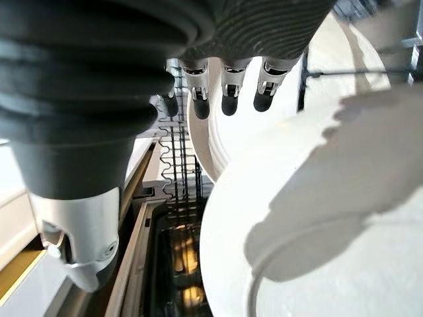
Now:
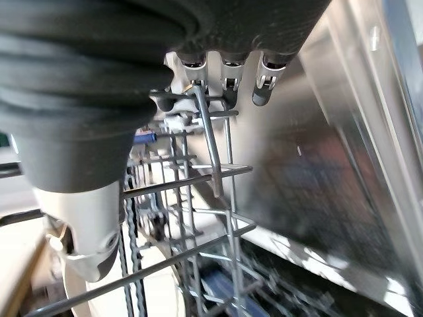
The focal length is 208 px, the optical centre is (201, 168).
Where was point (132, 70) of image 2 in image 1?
on the gripper
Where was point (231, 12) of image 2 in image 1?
on the gripper
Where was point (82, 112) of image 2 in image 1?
on the gripper
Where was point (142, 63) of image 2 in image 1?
on the gripper
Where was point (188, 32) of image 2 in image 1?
on the gripper
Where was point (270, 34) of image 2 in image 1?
on the gripper
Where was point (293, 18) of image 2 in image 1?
on the gripper
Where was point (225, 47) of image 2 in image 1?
on the gripper
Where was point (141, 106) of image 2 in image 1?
on the gripper
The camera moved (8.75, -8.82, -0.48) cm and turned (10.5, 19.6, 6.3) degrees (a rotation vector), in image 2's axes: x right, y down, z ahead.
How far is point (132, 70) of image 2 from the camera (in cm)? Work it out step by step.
Match in image 1: it moves with the camera, so can't triangulate
Estimated depth ≈ 5.0 cm
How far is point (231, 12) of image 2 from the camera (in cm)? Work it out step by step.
Match in image 1: it moves with the camera, so can't triangulate
Estimated depth ≈ 6.0 cm
